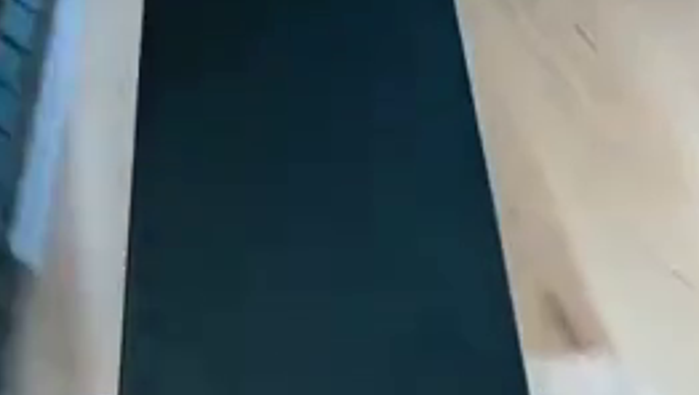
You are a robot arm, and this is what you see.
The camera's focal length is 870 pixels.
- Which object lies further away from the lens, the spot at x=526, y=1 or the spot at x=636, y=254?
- Farther: the spot at x=526, y=1
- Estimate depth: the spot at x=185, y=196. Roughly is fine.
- The camera is 11 cm from the spot at x=185, y=196.
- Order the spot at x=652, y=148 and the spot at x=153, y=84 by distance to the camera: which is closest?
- The spot at x=153, y=84, it seems.
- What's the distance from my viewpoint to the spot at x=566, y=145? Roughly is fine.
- I'd estimate 26 cm.
